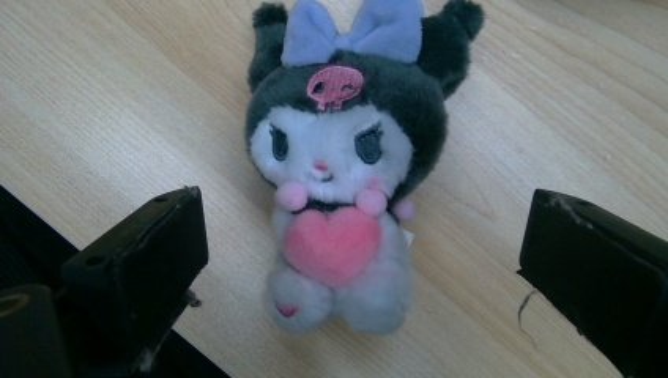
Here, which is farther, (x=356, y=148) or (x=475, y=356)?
(x=475, y=356)

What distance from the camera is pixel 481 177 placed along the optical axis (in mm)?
158

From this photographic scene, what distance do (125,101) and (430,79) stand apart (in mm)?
133

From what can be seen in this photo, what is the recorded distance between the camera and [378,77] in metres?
0.107

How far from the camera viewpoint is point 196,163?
0.155 meters

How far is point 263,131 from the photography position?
11.7 cm

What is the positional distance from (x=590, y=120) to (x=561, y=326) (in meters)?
0.097

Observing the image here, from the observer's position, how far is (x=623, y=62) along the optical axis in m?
0.160

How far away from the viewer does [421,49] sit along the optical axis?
0.120 m

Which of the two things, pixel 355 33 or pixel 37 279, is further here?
pixel 37 279

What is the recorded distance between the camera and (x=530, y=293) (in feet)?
0.519

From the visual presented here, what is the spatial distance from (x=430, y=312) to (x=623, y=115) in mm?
129

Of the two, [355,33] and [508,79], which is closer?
[355,33]

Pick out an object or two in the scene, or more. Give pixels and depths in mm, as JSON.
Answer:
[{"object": "plush toy", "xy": [339, 181], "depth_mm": 111}]

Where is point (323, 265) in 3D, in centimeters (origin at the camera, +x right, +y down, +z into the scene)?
(-0.3, 2.4, 10.5)

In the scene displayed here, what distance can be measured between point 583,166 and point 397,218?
101mm

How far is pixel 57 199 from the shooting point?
15.4cm

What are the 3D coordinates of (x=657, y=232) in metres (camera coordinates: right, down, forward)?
(0.152, 0.020, 0.159)
